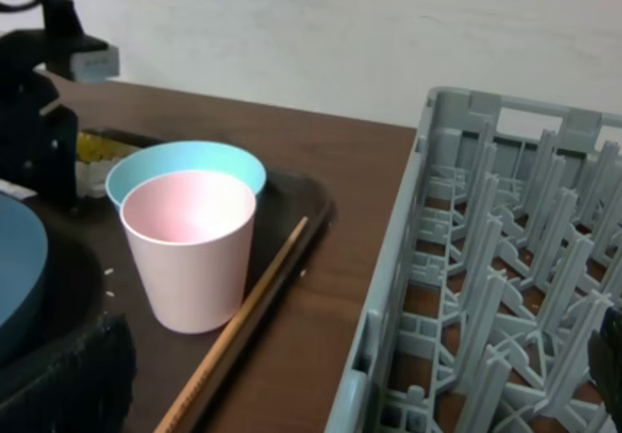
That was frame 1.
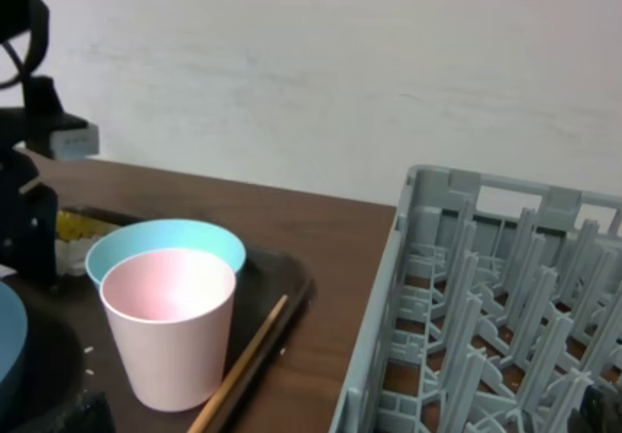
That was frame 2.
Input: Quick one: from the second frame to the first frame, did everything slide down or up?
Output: up
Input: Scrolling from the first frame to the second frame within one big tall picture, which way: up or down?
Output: up
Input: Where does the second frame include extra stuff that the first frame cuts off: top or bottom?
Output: top
